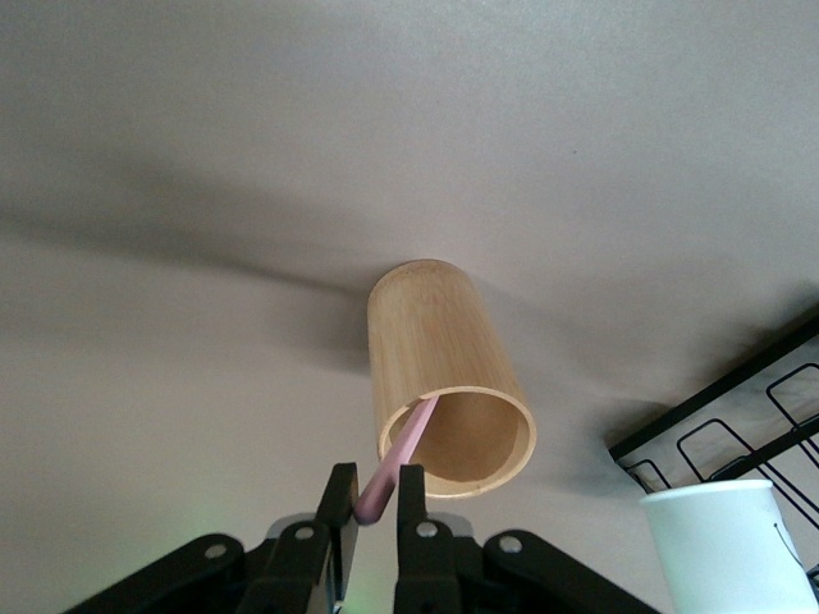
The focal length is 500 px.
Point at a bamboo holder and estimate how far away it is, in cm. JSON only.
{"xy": [442, 370], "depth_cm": 23.2}
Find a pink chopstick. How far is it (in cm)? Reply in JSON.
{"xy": [389, 473], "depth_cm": 16.1}
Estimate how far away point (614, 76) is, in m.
0.277
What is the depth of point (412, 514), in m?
0.126
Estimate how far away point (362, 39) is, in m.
0.253
